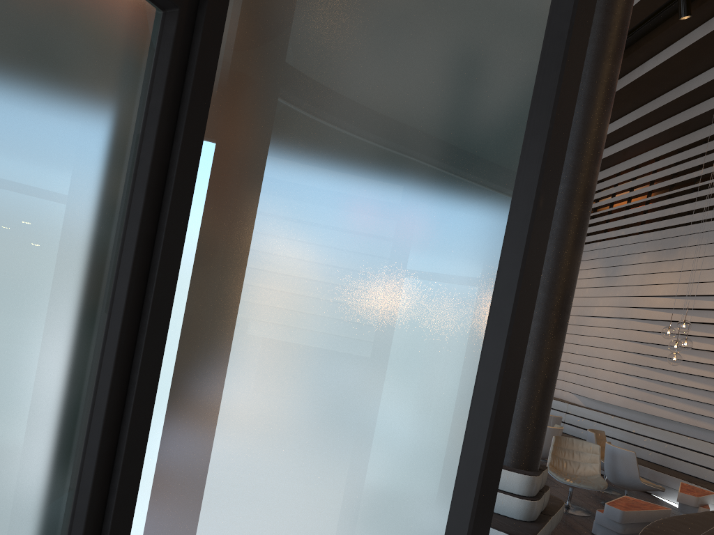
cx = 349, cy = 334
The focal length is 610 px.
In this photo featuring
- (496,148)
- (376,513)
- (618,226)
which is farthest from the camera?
(618,226)

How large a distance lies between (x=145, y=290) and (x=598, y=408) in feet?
35.7

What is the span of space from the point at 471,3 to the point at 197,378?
58 centimetres

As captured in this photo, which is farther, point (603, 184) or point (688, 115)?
point (603, 184)

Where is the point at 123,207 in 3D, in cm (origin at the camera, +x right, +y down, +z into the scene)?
(-28, -16, 75)

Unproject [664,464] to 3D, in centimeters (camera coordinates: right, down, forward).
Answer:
(468, 194, 913)

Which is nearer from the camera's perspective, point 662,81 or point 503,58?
point 503,58

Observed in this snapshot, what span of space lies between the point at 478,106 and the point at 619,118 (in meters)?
11.0

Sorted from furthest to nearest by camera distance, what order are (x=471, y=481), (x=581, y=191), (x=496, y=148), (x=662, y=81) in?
(x=662, y=81) → (x=581, y=191) → (x=496, y=148) → (x=471, y=481)

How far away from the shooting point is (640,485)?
7265 millimetres

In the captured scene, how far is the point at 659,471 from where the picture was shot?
28.5ft

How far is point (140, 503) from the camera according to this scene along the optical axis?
879mm

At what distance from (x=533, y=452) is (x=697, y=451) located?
5060mm

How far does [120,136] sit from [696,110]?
393 inches

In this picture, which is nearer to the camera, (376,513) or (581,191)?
(376,513)

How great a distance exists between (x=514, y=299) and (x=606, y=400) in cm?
1056

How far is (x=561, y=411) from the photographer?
11.1m

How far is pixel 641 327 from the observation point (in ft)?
31.8

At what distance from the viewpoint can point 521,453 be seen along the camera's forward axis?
5.08 m

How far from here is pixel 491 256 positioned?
0.65 meters

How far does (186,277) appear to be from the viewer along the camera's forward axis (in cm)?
87

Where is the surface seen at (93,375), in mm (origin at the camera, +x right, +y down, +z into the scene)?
(-317, 52, 761)

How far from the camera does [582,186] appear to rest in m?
5.01
